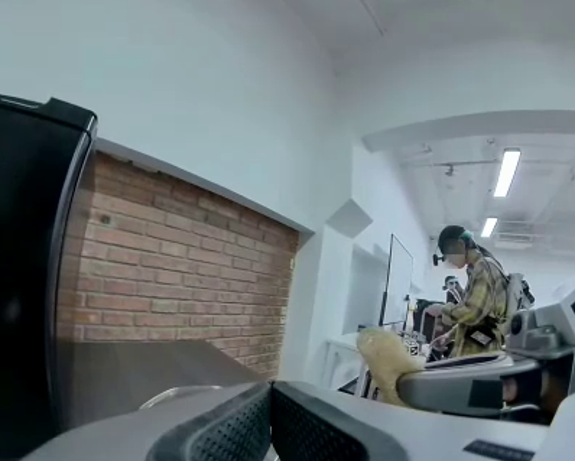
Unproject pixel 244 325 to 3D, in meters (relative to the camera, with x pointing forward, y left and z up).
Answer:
(1.071, 0.226, -0.507)

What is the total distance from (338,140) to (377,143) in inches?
12.20

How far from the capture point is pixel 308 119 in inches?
56.09

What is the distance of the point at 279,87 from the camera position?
1226 millimetres

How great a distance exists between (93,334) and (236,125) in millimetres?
1037

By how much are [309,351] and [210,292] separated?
2.337ft

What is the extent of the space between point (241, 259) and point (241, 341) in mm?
448

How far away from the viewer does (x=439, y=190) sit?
11.173 feet

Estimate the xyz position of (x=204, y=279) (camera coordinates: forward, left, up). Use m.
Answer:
(0.924, 0.377, -0.216)

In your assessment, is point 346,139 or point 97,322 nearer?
point 97,322

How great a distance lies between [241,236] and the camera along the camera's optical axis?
1.115 m

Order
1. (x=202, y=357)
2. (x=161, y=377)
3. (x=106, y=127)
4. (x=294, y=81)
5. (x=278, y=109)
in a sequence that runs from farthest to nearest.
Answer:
(x=294, y=81), (x=278, y=109), (x=202, y=357), (x=106, y=127), (x=161, y=377)

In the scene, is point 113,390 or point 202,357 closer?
point 113,390

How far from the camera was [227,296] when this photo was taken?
100.8 centimetres

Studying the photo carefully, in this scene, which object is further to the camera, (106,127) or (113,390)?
(106,127)

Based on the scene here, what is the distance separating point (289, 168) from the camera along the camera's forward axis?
4.048 ft

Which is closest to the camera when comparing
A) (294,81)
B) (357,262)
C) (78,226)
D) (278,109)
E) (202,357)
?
(78,226)

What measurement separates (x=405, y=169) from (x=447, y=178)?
0.697 m

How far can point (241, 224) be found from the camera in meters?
1.122

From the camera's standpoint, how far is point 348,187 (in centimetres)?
133.5

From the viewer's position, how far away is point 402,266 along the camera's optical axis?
2.461 m

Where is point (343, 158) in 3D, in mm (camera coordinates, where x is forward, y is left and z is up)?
(1418, -361, 475)

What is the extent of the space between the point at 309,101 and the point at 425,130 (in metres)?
0.785
